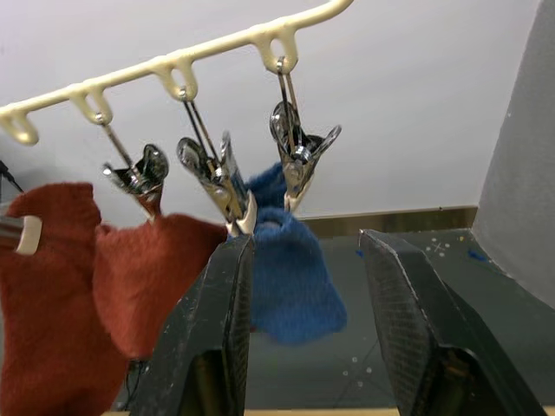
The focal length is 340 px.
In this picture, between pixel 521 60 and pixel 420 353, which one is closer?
pixel 420 353

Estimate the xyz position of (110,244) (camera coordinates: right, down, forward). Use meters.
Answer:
(-0.090, 0.020, 0.182)

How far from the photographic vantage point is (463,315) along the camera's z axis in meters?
0.065

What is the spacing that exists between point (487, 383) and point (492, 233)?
3.649 ft

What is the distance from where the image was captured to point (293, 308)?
0.187m

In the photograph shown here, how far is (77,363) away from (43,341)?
2.7 cm

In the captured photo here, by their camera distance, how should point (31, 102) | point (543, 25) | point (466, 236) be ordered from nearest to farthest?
point (31, 102) < point (543, 25) < point (466, 236)

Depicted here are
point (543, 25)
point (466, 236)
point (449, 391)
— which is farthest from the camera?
point (466, 236)

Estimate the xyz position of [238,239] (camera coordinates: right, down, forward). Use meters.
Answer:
(-0.011, 0.009, 0.093)

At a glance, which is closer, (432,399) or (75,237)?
(432,399)

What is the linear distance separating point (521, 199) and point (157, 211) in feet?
3.133

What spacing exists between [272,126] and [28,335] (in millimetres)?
177

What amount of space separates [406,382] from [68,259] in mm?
193

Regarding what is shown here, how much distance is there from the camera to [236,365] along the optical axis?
6.5 centimetres

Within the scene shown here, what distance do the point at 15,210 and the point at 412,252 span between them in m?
0.194

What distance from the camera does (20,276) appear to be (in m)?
0.179

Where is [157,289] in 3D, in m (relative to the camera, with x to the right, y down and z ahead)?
(-0.062, 0.042, 0.173)

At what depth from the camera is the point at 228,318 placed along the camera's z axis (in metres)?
0.065

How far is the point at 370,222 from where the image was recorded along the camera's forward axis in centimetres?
111.6

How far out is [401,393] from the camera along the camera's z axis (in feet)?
0.236

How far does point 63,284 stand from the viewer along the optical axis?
196 mm

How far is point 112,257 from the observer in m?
0.181

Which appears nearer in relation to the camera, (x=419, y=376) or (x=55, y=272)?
(x=419, y=376)
